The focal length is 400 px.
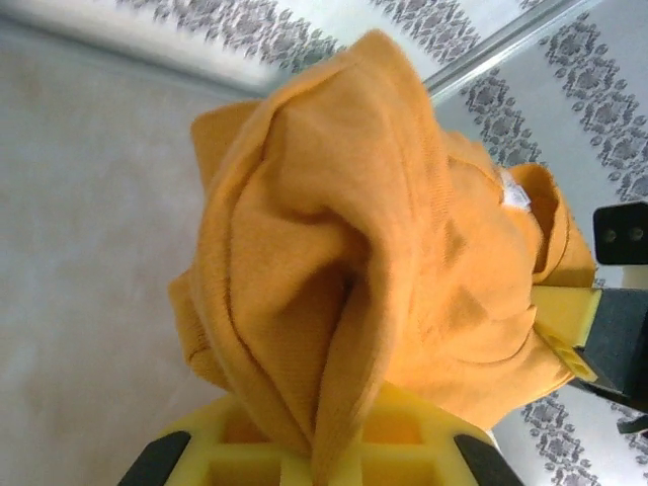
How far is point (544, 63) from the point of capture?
625mm

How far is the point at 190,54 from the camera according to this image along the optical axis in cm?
41.9

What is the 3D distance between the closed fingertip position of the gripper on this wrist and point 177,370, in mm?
223

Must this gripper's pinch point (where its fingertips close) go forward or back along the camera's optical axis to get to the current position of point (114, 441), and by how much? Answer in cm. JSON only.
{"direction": "forward", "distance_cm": 14.3}

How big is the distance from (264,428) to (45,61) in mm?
351

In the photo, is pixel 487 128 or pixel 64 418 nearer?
pixel 64 418

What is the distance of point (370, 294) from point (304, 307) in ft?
0.037

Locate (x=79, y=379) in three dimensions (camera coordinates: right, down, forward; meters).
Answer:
(-0.142, 0.079, 0.236)

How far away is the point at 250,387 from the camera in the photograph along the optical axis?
0.209 feet

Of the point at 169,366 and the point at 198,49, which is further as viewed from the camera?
the point at 198,49

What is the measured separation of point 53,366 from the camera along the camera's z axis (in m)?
0.228

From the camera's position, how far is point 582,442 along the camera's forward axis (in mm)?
648

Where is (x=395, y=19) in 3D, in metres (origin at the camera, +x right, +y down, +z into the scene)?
(0.100, -0.291, 0.507)

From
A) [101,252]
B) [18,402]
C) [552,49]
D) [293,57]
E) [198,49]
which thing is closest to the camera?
[18,402]

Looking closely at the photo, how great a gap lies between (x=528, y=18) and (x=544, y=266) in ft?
1.859

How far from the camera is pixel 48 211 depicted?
0.259 meters

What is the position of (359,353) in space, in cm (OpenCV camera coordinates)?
(0.7, 1.7, 6.2)

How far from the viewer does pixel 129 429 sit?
0.805 ft

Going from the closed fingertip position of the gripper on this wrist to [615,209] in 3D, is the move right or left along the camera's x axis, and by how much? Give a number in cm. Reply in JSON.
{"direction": "right", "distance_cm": 19.6}

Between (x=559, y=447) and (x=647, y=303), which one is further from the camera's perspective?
(x=559, y=447)

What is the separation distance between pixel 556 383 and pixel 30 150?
36.3 cm

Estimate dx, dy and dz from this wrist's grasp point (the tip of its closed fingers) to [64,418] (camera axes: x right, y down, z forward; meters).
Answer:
(-0.144, 0.063, 0.129)

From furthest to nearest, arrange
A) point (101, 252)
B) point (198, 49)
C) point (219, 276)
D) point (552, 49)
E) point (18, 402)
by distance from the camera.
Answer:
point (552, 49)
point (198, 49)
point (101, 252)
point (18, 402)
point (219, 276)

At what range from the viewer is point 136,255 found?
295 mm

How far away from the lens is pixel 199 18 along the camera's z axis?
0.385 m

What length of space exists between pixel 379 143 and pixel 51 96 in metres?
0.314

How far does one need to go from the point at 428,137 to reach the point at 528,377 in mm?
167
